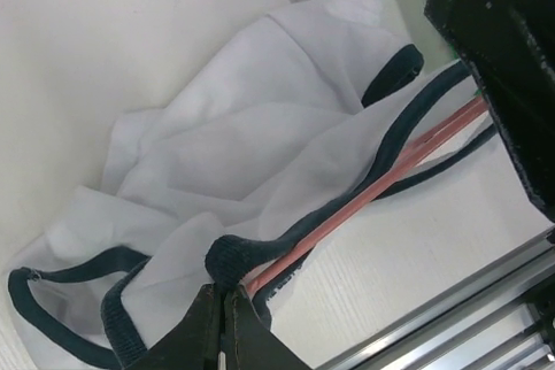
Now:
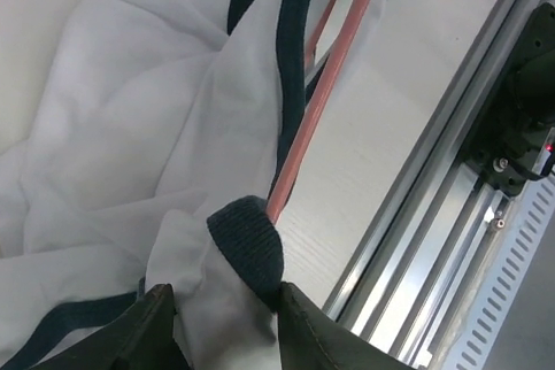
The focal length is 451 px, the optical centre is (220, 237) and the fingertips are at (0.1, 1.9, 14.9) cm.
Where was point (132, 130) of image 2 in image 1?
[245, 144]
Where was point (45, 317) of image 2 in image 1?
[106, 251]
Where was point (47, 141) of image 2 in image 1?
[176, 119]
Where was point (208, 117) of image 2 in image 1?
[310, 165]
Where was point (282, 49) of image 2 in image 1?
[386, 140]
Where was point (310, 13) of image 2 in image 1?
[423, 122]
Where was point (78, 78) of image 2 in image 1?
[225, 81]
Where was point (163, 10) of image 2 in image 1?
[317, 57]
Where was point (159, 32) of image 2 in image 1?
[305, 73]
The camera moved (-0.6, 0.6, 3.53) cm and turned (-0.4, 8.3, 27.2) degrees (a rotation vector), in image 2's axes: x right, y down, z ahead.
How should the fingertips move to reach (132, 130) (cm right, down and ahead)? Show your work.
Same point in image 1: (245, 144)
Lens distortion: small
Corrected for the turn = (245, 144) rotated by (0.4, -8.3, -27.2) degrees = (135, 154)
Shift in y = 154 - 130 = 24 px
Pixels from centre = 154 - 237 = -83 px
Depth = (focal length × move down - pixels from centre × move ahead) / shift = (451 × 0.6 - (-83) × 3.53) / 24 = (270.6 - (-292.99)) / 24 = 563.59 / 24 = 23.5 cm
Right of the camera = (x - centre x) × depth / focal length = (132 - 220) × 23.5 / 451 = -4.6 cm
Down from the camera = (y - centre y) × depth / focal length = (130 - 237) × 23.5 / 451 = -5.6 cm
Offset = (right, down, depth) - fingertips = (-4.6, -5.6, 23.5) - (0.1, 1.9, 14.9) = (-4.7, -7.5, 8.6) cm
Between the fingers? no
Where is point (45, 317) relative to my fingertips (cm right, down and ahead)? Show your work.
Same point in image 1: (106, 251)
Lens distortion: small, but the parallax is too slight for a reliable depth
Estimated depth ≈ 24.7 cm
Right of the camera = (x - centre x) × depth / focal length = (45 - 220) × 24.7 / 451 = -9.6 cm
Down from the camera = (y - centre y) × depth / focal length = (317 - 237) × 24.7 / 451 = 4.4 cm
Offset = (right, down, depth) - fingertips = (-9.6, 4.4, 24.7) - (0.1, 1.9, 14.9) = (-9.7, 2.5, 9.8) cm
Between the fingers? no
